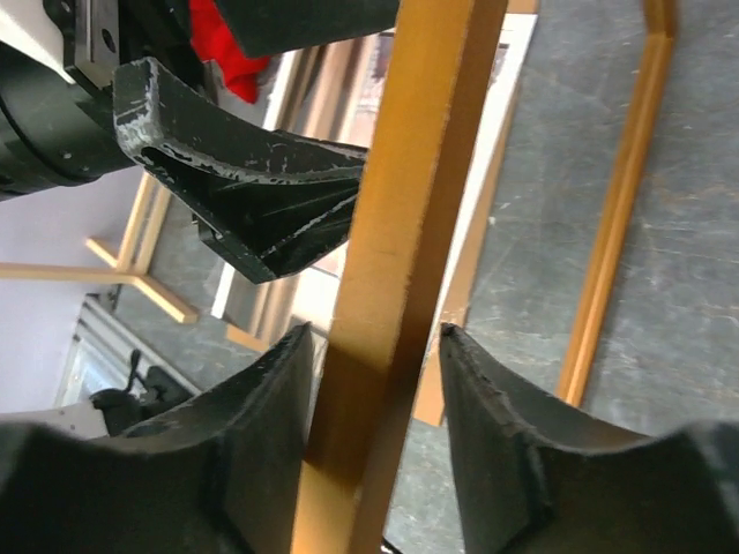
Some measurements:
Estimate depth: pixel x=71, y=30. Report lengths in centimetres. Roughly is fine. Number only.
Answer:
13
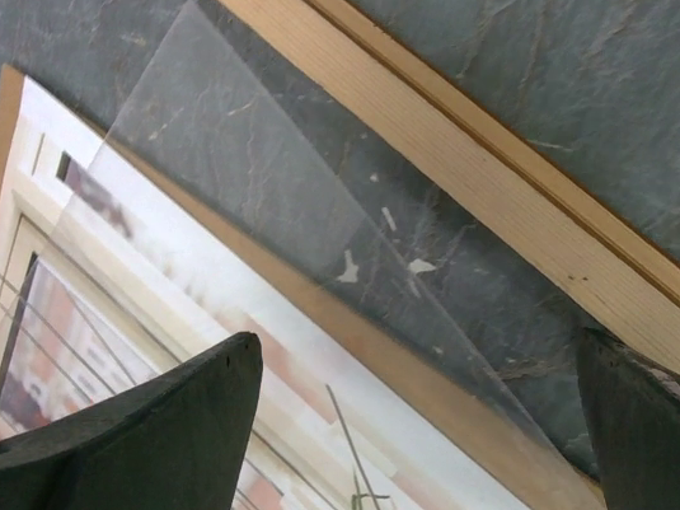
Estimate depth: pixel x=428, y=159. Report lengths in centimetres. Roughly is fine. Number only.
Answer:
16
